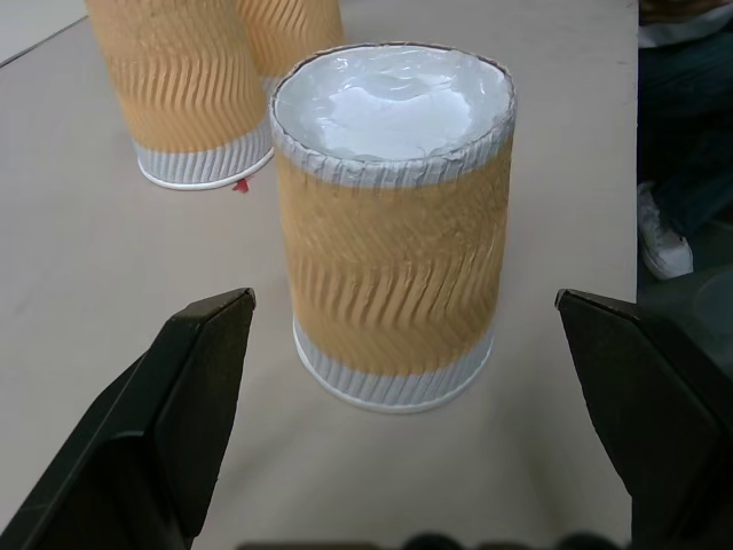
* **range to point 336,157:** 9.4 cm
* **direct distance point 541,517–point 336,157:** 9.8 cm
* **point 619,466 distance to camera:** 7.9 cm
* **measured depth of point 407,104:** 10.4 cm
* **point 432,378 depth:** 13.3 cm
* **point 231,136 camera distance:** 20.6 cm
